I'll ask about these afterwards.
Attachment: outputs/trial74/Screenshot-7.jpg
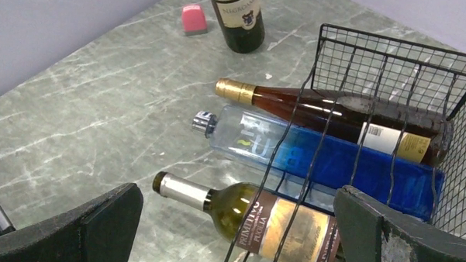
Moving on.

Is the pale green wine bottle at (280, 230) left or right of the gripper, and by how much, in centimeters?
Right by 3.6 cm.

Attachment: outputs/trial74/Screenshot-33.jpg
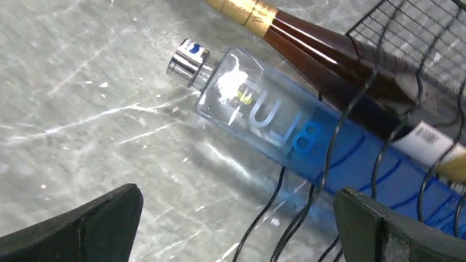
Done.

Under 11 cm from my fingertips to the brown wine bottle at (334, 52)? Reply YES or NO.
NO.

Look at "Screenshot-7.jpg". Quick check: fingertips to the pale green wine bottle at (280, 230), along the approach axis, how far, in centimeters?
7.9 cm.

